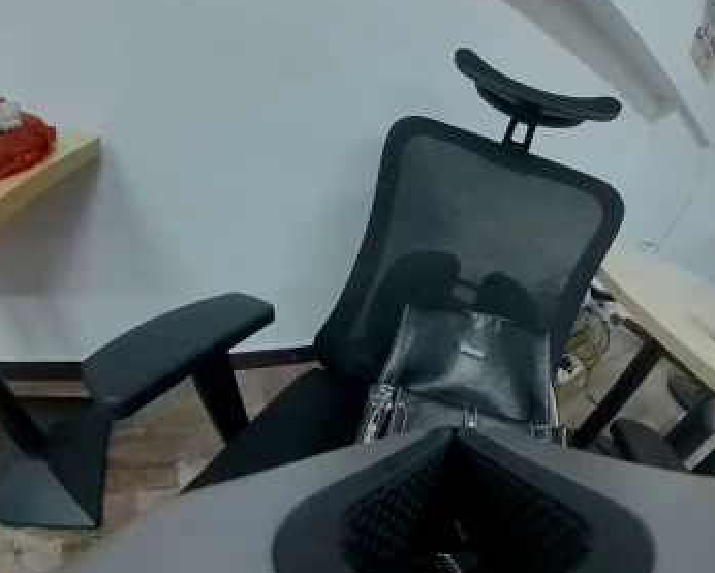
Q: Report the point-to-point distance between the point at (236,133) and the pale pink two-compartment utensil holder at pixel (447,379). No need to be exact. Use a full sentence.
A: I don't see any pale pink two-compartment utensil holder in this image.
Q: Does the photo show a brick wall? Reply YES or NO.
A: NO
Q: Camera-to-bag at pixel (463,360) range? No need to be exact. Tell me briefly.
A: 39 cm, roughly.
